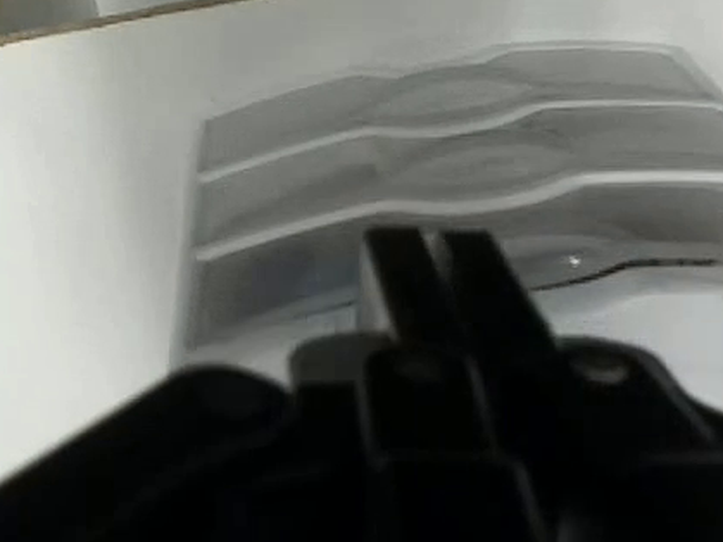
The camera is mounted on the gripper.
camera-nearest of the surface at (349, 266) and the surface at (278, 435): surface at (278, 435)
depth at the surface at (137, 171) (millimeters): 464
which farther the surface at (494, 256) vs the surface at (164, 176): surface at (164, 176)
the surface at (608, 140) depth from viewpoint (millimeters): 371
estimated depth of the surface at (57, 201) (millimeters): 466
